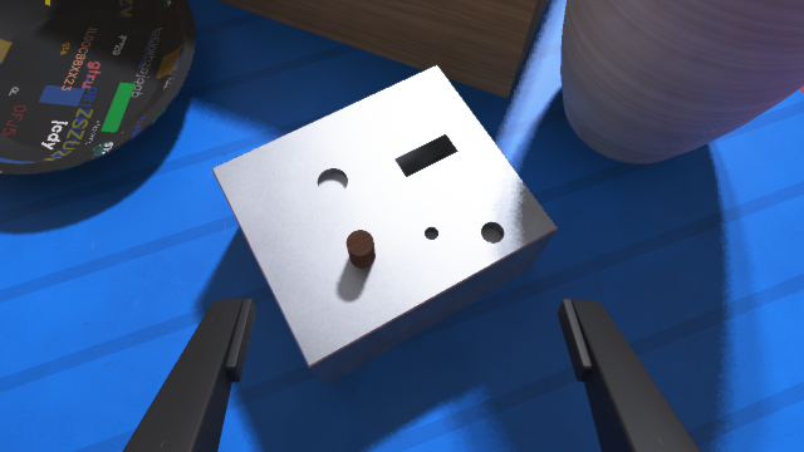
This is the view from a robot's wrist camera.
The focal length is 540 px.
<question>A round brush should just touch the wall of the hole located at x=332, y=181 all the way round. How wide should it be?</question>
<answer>1 cm</answer>
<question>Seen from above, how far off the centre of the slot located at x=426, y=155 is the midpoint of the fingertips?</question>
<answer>6 cm</answer>
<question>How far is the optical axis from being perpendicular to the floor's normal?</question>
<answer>67 degrees</answer>
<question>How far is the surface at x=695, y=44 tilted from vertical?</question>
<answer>3 degrees</answer>
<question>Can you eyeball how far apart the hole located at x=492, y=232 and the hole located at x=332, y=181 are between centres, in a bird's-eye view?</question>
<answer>6 cm</answer>
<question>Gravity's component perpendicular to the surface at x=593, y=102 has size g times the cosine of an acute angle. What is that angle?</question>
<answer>78 degrees</answer>
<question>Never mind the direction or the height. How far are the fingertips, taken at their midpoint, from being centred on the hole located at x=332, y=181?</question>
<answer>6 cm</answer>
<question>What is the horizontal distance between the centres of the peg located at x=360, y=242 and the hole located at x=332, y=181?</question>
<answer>3 cm</answer>
